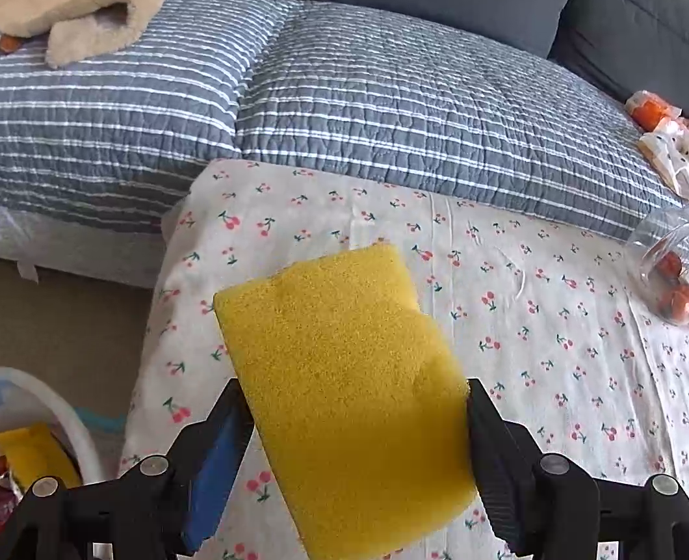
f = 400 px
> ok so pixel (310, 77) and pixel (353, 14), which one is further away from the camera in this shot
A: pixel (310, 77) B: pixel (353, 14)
B: pixel (353, 14)
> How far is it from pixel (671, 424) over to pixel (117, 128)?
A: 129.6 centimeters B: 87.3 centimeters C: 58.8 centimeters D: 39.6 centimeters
C: 58.8 centimeters
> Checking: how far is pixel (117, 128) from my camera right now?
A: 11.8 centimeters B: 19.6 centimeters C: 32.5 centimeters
C: 32.5 centimeters
